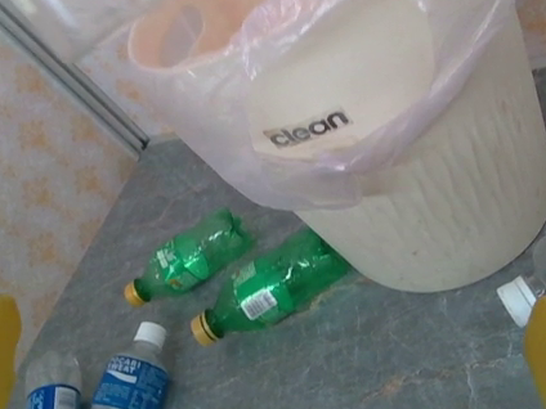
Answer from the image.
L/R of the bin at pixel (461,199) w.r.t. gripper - right
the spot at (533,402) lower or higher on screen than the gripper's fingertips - lower
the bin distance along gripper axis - 0.222 m
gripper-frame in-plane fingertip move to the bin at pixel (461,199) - 0.129 m to the right / 0.122 m down
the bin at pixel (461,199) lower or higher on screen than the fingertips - higher
